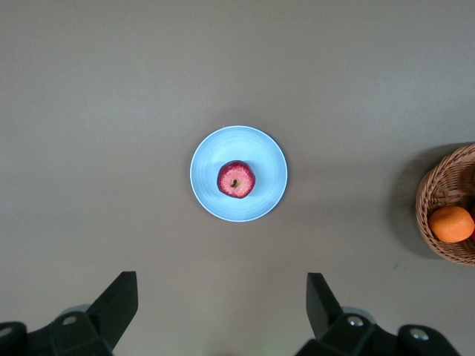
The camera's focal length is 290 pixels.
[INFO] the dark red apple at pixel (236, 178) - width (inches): 2.8
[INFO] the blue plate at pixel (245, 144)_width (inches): 7.8
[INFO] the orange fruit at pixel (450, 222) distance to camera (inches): 21.4
